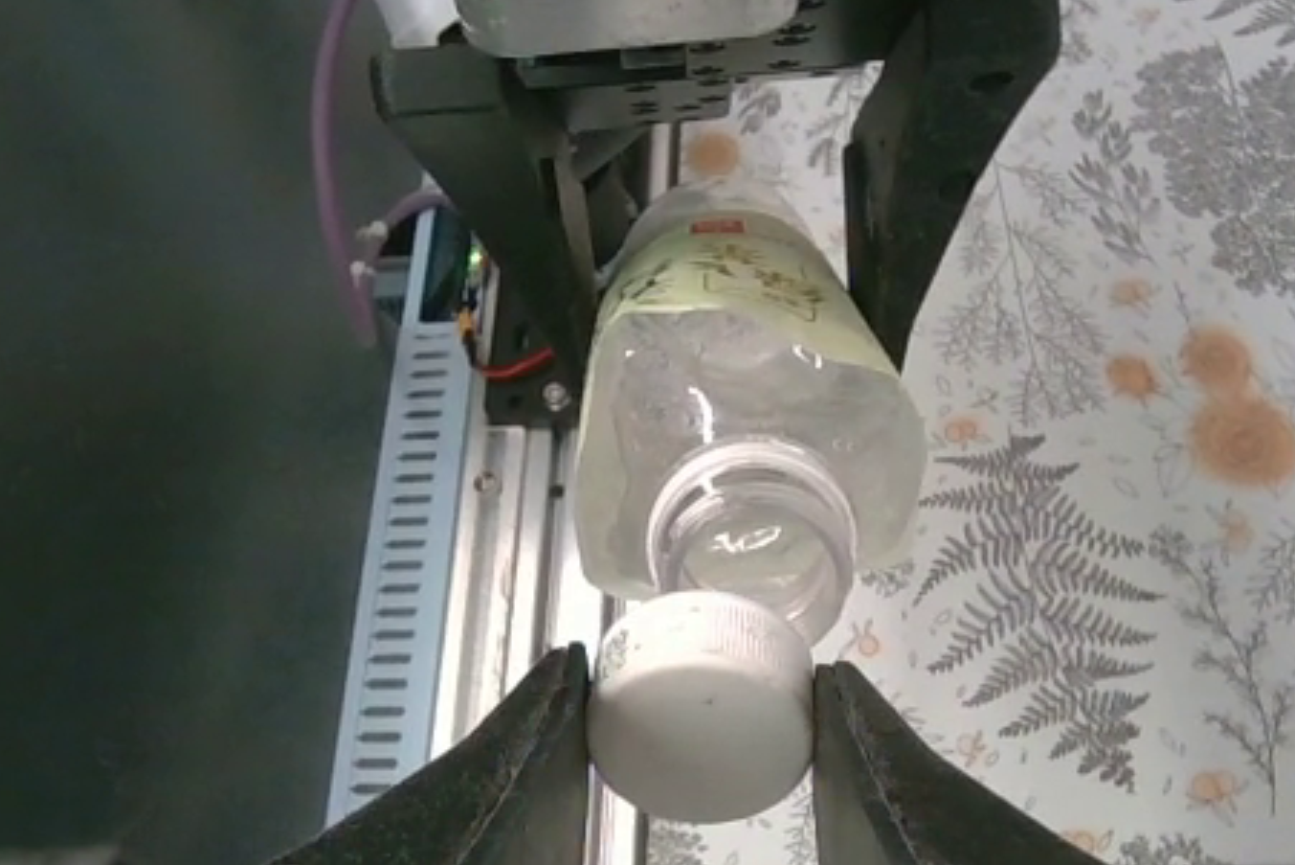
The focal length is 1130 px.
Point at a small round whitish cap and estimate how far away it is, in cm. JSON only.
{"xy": [702, 699], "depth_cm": 13.5}
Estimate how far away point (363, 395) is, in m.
0.545
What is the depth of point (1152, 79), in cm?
57.2
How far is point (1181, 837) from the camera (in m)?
0.427
